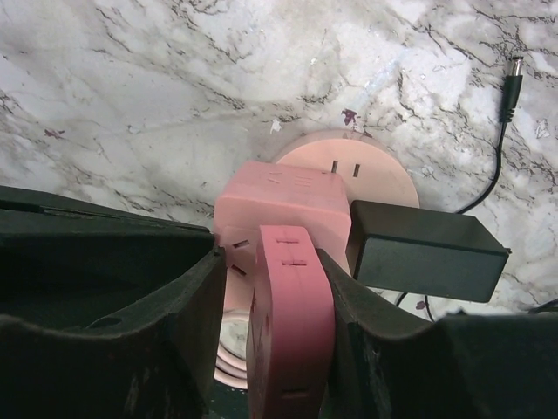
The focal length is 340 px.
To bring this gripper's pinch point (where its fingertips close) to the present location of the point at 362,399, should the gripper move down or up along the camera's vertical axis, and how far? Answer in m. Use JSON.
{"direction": "down", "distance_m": 0.017}

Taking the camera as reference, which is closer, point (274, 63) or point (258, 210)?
point (258, 210)

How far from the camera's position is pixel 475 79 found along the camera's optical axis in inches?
7.74

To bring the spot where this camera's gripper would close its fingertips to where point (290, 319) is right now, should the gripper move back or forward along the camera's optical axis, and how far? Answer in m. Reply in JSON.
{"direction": "back", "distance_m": 0.054}

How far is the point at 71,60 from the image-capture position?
0.700 feet

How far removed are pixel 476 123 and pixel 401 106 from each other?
1.84 inches

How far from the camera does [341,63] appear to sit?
0.656 feet

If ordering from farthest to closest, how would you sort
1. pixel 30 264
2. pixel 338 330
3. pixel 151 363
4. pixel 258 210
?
pixel 258 210 → pixel 30 264 → pixel 338 330 → pixel 151 363

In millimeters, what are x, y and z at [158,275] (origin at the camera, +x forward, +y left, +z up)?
(135, 49, -25)

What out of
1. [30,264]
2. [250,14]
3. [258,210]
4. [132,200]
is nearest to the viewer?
[30,264]

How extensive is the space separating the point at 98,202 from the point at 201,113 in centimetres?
10.5

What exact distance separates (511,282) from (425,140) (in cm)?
12.6

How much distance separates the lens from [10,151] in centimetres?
24.1

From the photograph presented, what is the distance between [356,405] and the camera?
2.76 inches

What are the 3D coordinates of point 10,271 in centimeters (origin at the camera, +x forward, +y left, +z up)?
(10.2, 8.2, -1.8)

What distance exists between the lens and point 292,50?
0.655ft

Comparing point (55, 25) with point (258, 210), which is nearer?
point (258, 210)

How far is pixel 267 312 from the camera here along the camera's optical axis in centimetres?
10.6

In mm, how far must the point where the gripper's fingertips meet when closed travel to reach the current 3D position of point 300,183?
42

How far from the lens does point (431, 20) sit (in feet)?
0.615

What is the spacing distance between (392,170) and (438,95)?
5.6 centimetres

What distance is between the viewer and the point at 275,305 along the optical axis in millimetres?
96

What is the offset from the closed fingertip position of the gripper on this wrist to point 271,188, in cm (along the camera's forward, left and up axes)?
(0.9, -0.1, 3.0)

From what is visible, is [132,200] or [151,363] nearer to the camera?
[151,363]

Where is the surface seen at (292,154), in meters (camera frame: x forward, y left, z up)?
(0.195, -0.006, 0.033)

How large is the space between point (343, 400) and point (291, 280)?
0.036m

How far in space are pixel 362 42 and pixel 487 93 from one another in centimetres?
8.0
